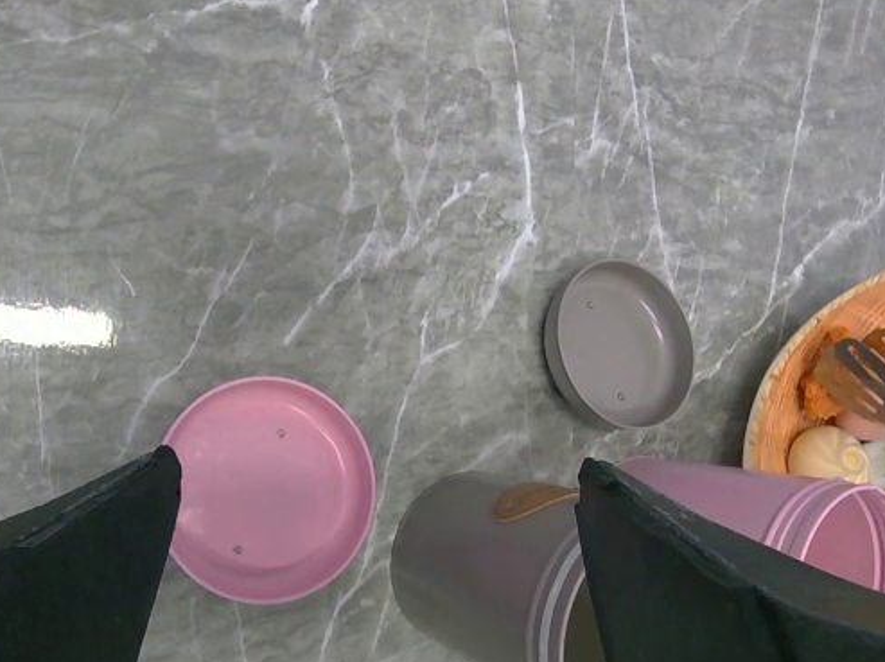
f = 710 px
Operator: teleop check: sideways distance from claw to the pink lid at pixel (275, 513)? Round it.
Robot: 6 centimetres to the left, more or less.
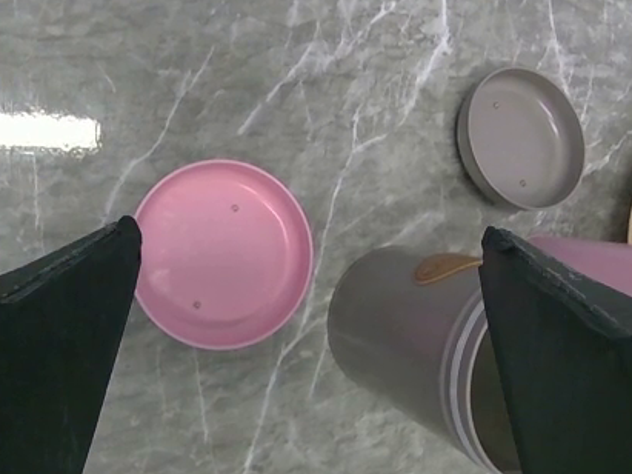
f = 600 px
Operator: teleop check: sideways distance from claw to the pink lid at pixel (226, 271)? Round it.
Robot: 6 centimetres to the left, more or less.
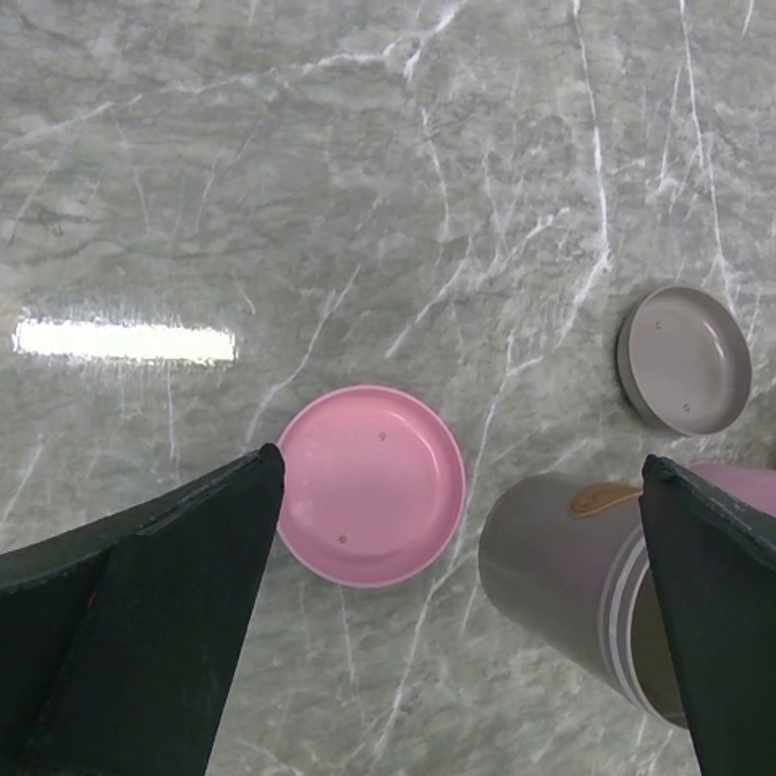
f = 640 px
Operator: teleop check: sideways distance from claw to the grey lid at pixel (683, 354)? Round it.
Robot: 15 centimetres to the right, more or less.
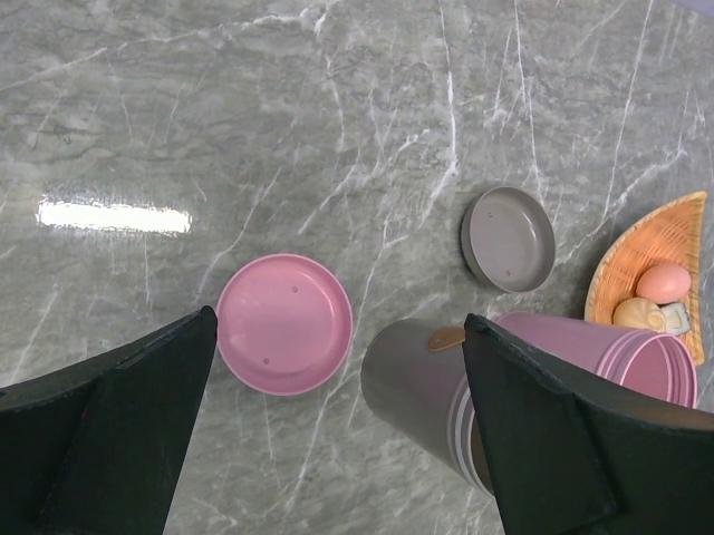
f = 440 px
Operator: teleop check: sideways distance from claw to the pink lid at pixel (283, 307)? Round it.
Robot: 6 centimetres to the left, more or less.
